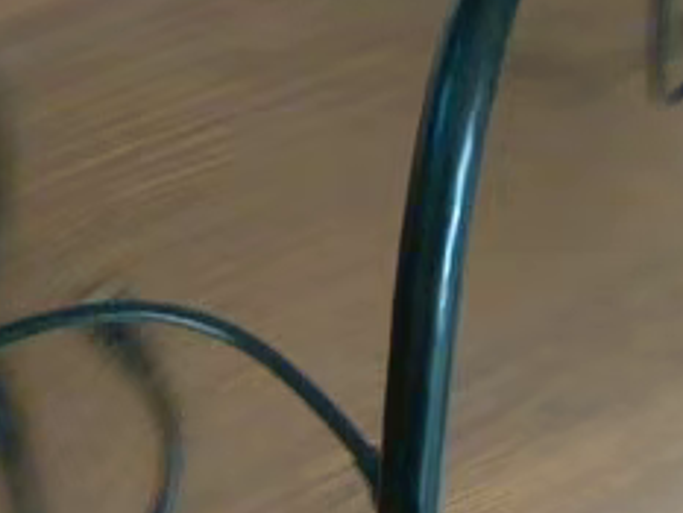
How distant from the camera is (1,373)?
428 mm

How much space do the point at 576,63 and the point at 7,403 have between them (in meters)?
0.297

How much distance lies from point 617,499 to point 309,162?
0.202 m

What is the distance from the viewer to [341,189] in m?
0.434

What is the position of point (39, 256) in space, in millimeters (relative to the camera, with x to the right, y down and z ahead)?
(-133, 0, 435)

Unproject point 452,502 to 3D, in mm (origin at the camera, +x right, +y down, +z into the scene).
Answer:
(49, 106, 408)

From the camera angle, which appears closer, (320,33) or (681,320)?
(681,320)

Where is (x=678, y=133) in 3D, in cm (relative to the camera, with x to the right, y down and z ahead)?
(15.7, -5.7, 43.0)

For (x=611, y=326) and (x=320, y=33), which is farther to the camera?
(x=320, y=33)

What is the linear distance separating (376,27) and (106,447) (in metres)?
0.224

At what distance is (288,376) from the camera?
1.380ft

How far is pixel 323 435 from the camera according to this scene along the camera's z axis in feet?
1.364

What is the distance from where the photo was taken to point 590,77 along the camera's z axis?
436 mm

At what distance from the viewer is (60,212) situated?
438mm

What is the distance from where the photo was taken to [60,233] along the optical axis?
0.437 metres

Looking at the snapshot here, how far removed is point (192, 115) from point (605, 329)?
0.691 feet

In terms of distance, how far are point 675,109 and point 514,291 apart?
11.5 cm

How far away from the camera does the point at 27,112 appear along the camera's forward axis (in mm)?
447

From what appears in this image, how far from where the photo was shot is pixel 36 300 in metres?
0.432

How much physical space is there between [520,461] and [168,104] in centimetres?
22.6
